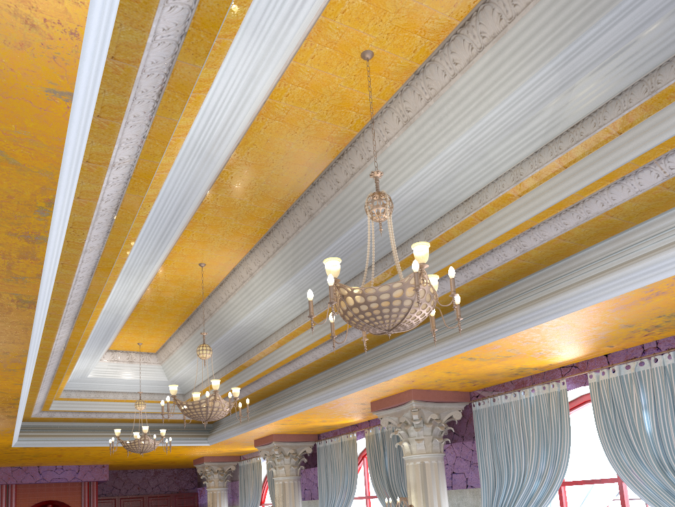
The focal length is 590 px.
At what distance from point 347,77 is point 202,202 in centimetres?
225

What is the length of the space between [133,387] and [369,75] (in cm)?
906

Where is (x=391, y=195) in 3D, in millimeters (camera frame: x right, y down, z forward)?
(483, -493, 5566)

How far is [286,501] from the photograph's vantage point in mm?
11441

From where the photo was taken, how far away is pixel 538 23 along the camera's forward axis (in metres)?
4.16

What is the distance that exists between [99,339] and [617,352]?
23.6 feet

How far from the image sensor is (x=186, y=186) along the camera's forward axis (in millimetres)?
5202

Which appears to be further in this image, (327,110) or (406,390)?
(406,390)

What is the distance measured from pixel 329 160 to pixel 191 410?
3.31 metres

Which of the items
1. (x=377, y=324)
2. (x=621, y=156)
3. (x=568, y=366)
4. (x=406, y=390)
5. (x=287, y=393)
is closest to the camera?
(x=377, y=324)

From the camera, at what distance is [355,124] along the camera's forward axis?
5.46 metres

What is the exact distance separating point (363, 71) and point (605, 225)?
2214 mm

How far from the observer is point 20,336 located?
15.3 ft

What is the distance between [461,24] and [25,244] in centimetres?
317

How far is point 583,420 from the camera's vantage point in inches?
285

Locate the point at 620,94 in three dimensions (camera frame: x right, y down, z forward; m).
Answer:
(1.82, -0.98, 4.18)

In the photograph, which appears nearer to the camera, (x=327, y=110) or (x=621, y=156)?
(x=621, y=156)

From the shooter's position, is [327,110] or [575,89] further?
[327,110]

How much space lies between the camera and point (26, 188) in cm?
277

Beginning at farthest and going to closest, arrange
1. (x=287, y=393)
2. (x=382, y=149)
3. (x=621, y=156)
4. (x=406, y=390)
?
(x=287, y=393) → (x=406, y=390) → (x=382, y=149) → (x=621, y=156)

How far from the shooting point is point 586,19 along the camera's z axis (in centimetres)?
395

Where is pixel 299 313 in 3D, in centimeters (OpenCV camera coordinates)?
(-51, 78, 787)

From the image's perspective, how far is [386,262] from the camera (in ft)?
20.5
